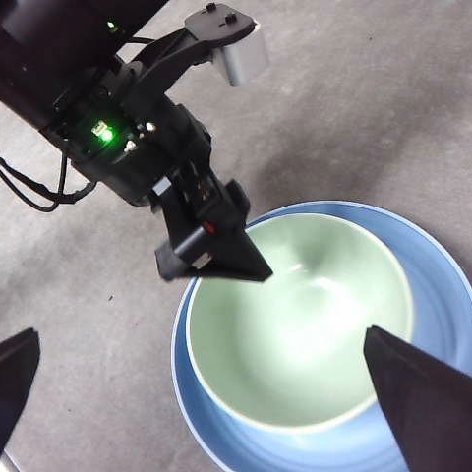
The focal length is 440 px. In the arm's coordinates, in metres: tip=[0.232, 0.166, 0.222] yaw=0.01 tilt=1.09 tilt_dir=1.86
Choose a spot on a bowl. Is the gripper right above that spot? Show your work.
Bowl: pixel (302, 325)
Spot straight below the gripper: (354, 466)
Offset right in the image ≈ -0.016 m
Offset up in the image ≈ 0.089 m
Image right, in the arm's axes = (cos(yaw), sin(yaw)) = (cos(0.01), sin(0.01)) = (1.000, 0.010)
Image up, in the arm's axes = (-sin(yaw), cos(yaw)) = (-0.010, 1.000)
Move = offset right * image right + offset up * image up = -0.016 * (1.000, 0.010) + 0.089 * (-0.010, 1.000) = (-0.017, 0.089) m
Target = tip + move = (0.232, 0.166) + (-0.017, 0.089) = (0.215, 0.255) m
Length of the move = sqrt((-0.017)^2 + 0.089^2) = 0.091 m
Lined up (within 0.02 m)? 0.091 >= 0.02, so no
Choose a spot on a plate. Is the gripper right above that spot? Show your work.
Plate: pixel (449, 296)
Spot straight below the gripper: (354, 466)
Offset right in the image ≈ 0.079 m
Offset up in the image ≈ 0.087 m
Image right, in the arm's axes = (cos(yaw), sin(yaw)) = (cos(0.01), sin(0.01)) = (1.000, 0.010)
Image up, in the arm's axes = (-sin(yaw), cos(yaw)) = (-0.010, 1.000)
Move = offset right * image right + offset up * image up = 0.079 * (1.000, 0.010) + 0.087 * (-0.010, 1.000) = (0.078, 0.088) m
Target = tip + move = (0.232, 0.166) + (0.078, 0.088) = (0.310, 0.254) m
Length of the move = sqrt(0.078^2 + 0.088^2) = 0.118 m
Lined up (within 0.02 m)? 0.118 >= 0.02, so no
